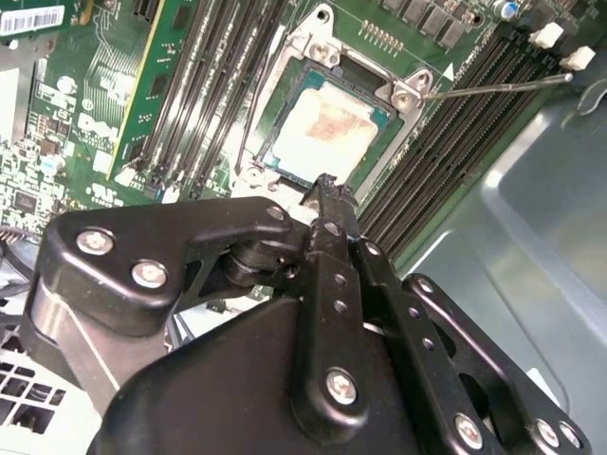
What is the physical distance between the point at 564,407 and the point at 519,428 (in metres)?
0.07

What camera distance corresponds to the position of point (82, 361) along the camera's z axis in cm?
6.3

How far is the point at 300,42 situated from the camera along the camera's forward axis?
0.552ft

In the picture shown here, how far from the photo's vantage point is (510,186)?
195mm

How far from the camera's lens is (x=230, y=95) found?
18.1cm

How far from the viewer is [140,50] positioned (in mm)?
170

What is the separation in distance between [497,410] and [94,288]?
0.307 feet

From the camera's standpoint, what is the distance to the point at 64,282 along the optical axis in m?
0.06

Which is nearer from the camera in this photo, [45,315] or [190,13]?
[45,315]

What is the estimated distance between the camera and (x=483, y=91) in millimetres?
143

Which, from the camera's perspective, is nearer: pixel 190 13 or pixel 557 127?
pixel 190 13

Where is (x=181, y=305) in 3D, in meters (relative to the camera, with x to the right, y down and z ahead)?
(-0.030, 0.020, 0.095)

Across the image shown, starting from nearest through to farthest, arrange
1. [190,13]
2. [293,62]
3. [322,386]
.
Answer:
[322,386]
[190,13]
[293,62]

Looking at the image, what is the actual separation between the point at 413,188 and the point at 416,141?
0.03m

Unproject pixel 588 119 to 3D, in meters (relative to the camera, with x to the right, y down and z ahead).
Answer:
(0.130, -0.048, 0.169)

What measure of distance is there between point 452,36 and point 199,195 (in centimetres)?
14.6

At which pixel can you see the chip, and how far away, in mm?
(328, 129), 185 mm

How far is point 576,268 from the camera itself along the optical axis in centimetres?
14.7
